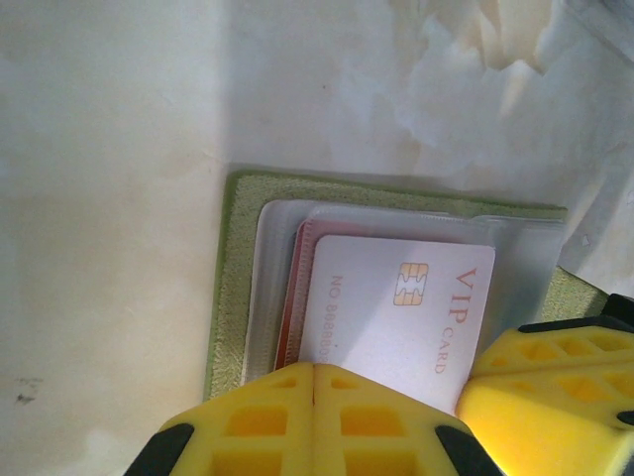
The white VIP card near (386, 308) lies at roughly 3.9 inches from the camera.
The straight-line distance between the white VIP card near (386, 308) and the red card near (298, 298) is 1.0 inches.
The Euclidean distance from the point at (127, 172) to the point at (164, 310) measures 1.1 inches.
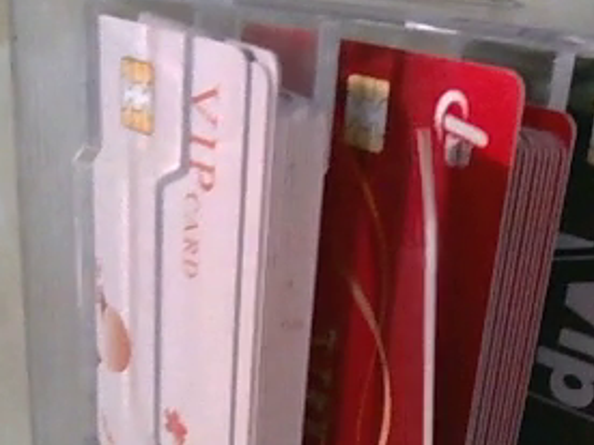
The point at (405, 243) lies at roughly 5.1 inches from the camera.
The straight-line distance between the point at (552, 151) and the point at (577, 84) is 0.5 inches.
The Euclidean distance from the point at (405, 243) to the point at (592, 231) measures 1.2 inches.
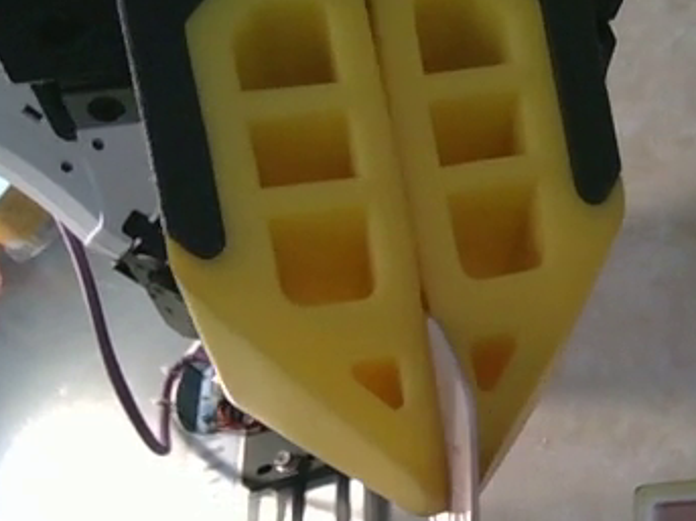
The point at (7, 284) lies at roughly 31.6 inches from the camera.
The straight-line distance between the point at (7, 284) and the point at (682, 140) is 24.6 inches.
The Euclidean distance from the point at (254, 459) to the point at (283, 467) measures 1.0 inches.
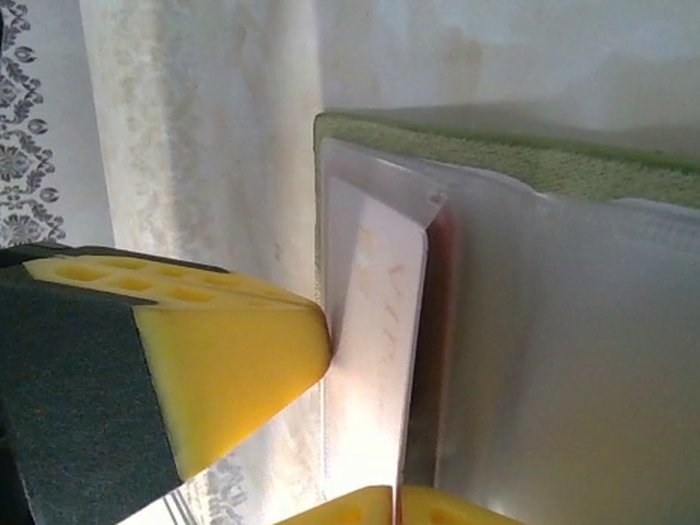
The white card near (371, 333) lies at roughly 4.6 inches from the camera.
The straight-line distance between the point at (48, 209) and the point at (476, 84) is 21.3 inches.
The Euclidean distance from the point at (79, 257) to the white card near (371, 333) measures 3.0 inches.
